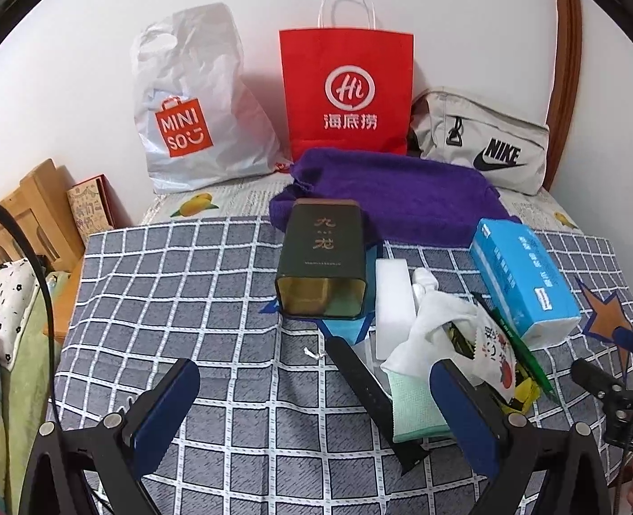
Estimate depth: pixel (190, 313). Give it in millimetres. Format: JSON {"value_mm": 274}
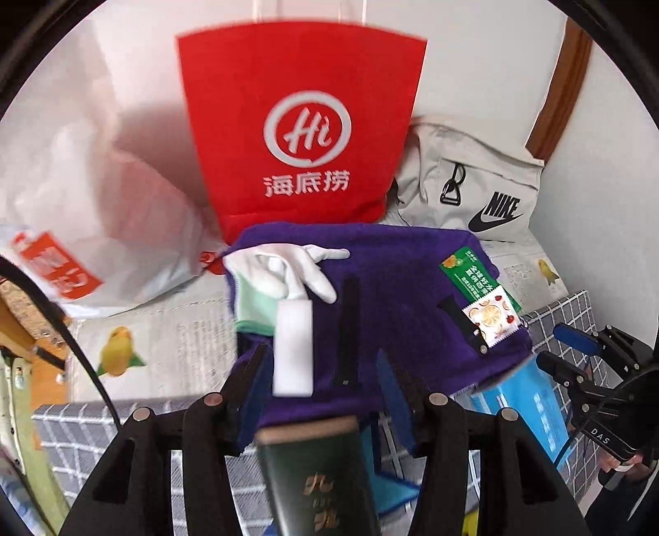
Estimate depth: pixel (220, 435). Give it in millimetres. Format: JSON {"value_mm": 63}
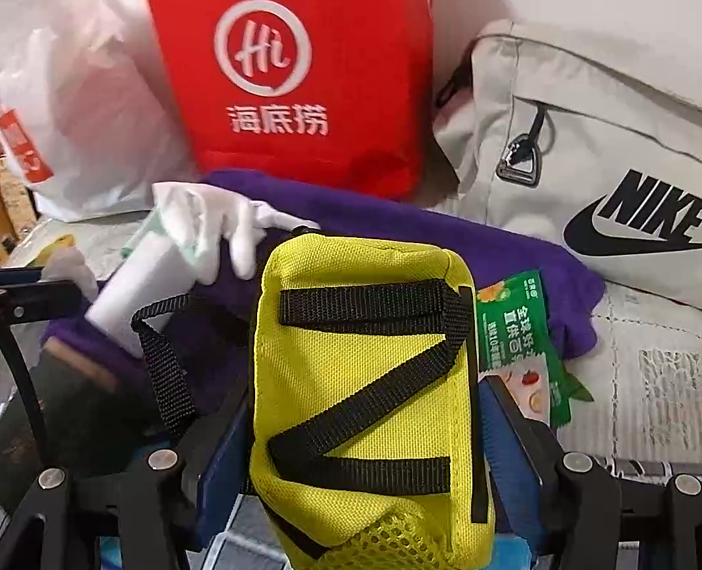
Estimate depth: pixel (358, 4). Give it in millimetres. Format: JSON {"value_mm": 228}
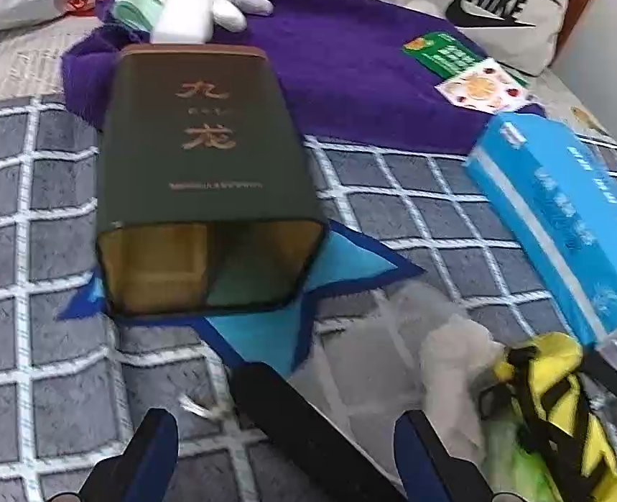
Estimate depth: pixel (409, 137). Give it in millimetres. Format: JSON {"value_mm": 286}
